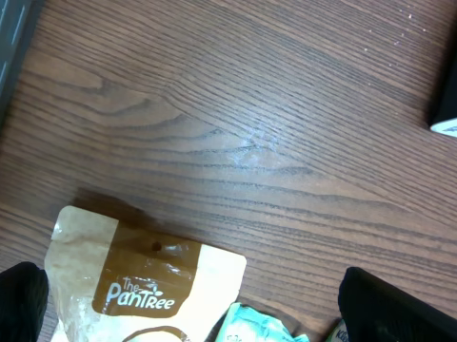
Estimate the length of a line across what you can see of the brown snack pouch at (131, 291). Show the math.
Physical size: about 14.3 cm
Opposite edges: (45, 266), (220, 317)
Size in the image = sqrt((220 - 45)^2 + (317 - 266)^2) = 182 px
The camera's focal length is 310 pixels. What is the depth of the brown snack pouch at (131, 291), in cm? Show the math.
Depth = focal length * physical size / size in the image = 310 * 14.3 / 182 = 24.4 cm
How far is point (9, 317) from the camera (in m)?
0.081
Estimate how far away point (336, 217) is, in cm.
26.6
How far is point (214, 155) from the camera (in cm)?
25.4
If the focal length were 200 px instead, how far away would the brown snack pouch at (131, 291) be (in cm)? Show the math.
Depth = focal length * physical size / size in the image = 200 * 14.3 / 182 = 15.7 cm
